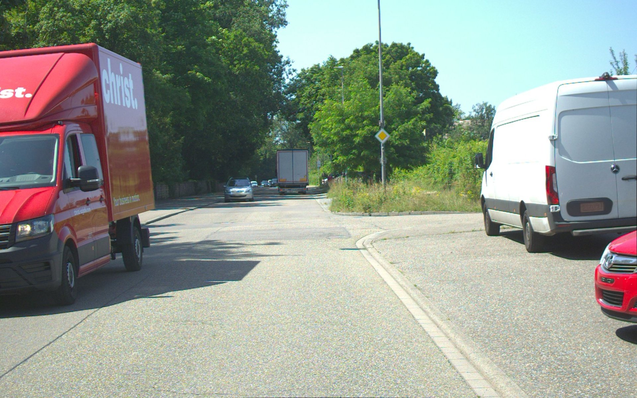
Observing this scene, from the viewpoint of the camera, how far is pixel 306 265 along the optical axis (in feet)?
59.0

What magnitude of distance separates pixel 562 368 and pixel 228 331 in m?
3.55

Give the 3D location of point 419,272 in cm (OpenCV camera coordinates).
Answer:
(146, 109, 1615)

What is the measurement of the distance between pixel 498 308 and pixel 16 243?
5.47m

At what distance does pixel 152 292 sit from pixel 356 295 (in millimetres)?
2604

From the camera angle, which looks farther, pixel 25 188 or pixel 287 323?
pixel 25 188

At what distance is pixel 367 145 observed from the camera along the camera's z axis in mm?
59292

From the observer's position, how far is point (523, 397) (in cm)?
752

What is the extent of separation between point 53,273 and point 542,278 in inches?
238

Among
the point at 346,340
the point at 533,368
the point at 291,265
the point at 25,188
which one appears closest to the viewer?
the point at 533,368

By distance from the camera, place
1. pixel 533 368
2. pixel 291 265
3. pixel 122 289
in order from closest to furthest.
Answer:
pixel 533 368
pixel 122 289
pixel 291 265

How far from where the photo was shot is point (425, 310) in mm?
12297

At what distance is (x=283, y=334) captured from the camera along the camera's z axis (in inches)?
416

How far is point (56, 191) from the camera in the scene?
1351 centimetres

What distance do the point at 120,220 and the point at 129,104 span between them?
1971 mm

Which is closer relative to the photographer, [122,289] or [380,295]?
[380,295]

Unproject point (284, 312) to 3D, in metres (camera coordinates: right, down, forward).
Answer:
(-0.34, 1.25, 12.18)

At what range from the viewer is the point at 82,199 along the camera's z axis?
13.9 metres

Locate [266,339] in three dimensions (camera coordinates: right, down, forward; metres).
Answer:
(-0.45, 1.30, 10.24)

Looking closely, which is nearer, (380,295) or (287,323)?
(287,323)

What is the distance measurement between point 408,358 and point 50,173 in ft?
24.3

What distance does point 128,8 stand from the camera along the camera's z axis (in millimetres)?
59007

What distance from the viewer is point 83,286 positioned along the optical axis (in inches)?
532
